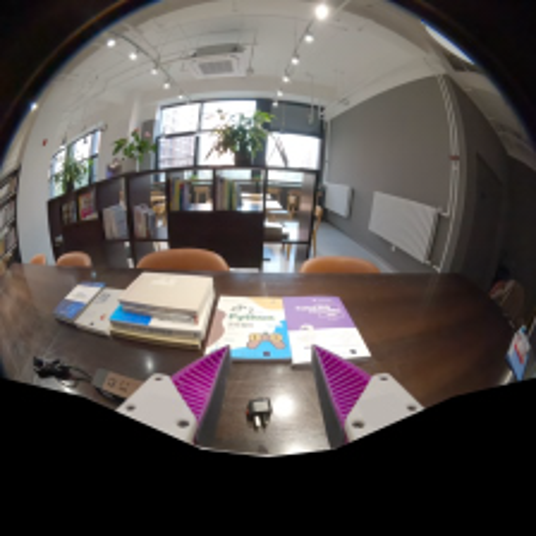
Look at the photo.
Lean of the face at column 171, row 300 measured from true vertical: 87°
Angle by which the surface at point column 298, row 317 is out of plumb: 89°
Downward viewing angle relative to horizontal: 25°
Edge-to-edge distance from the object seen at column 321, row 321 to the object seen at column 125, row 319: 19.4 cm
